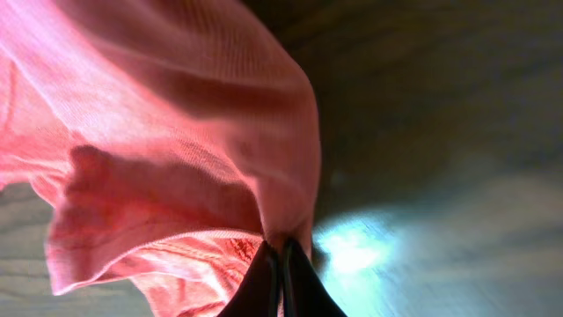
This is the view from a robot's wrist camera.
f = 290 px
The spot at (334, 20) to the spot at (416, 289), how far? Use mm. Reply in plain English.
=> Roughly 91 mm in a straight line.
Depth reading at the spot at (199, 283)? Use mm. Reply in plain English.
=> The depth is 130 mm.
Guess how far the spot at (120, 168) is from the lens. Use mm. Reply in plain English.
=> Estimated at 116 mm.
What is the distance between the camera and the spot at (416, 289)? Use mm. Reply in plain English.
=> 98 mm, roughly.
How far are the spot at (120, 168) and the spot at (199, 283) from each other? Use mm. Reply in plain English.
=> Around 62 mm.
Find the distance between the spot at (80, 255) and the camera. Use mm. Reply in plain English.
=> Around 137 mm.
